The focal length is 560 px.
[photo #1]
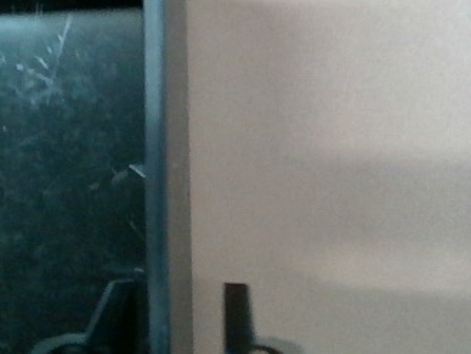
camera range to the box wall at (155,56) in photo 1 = 10.5 cm
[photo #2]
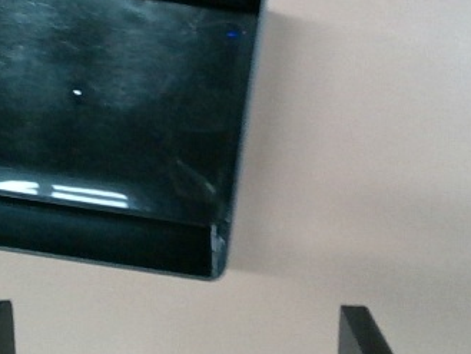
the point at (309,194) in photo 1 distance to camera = 19.9 cm
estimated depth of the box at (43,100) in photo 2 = 51.2 cm
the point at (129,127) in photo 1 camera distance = 18.5 cm
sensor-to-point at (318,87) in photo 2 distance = 52.1 cm
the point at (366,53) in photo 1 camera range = 19.0 cm
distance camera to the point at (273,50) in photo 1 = 19.1 cm
